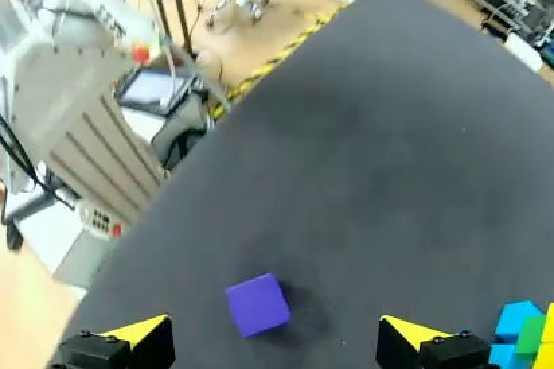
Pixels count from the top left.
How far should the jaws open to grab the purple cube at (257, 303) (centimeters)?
~3.0 cm
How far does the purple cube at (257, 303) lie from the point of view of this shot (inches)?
~5.9 in
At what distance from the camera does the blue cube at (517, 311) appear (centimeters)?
~17.0 cm
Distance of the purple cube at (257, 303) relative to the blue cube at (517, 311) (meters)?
~0.211 m
